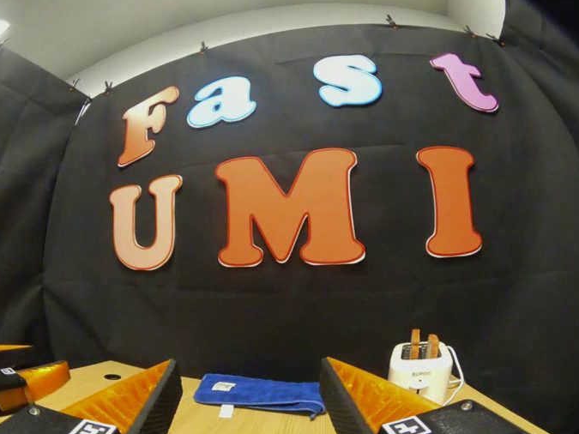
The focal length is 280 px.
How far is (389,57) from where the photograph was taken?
2.341 feet

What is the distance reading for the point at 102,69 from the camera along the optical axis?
119.0cm

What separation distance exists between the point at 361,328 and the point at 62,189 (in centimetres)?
112.5

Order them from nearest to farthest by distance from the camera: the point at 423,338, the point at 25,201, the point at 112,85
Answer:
the point at 423,338 → the point at 25,201 → the point at 112,85

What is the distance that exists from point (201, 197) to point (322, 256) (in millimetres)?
340

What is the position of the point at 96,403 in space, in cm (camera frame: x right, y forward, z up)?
(-7.5, 6.6, -8.5)

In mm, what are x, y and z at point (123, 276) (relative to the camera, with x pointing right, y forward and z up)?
(-471, 667, -186)

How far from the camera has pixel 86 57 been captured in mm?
1260

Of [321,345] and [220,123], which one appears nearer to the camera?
[321,345]

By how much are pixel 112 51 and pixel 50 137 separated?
1.082 metres

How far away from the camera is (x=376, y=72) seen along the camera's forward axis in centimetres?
70.3

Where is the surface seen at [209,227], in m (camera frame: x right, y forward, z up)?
(-0.190, 0.643, -0.028)

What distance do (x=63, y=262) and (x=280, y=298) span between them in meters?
0.746

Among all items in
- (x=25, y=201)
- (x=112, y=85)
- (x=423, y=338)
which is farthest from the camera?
(x=112, y=85)

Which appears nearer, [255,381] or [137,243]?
[255,381]

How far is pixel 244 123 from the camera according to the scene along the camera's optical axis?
28.32 inches

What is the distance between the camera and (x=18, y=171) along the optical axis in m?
0.618

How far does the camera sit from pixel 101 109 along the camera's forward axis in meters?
0.918

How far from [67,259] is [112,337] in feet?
1.128

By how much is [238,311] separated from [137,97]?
969mm

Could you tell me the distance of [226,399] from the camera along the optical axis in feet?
1.507

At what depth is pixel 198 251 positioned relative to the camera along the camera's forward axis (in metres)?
0.635

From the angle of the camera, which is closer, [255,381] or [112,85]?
[255,381]
